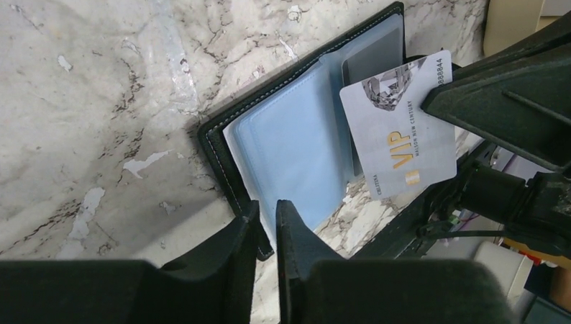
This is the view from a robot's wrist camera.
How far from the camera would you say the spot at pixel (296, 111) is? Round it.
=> approx. 6 inches
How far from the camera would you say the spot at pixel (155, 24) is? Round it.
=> approx. 4 inches
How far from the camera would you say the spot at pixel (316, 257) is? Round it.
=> approx. 3 inches
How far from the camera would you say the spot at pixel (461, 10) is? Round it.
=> approx. 10 inches
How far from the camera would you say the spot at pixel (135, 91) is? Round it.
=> approx. 5 inches
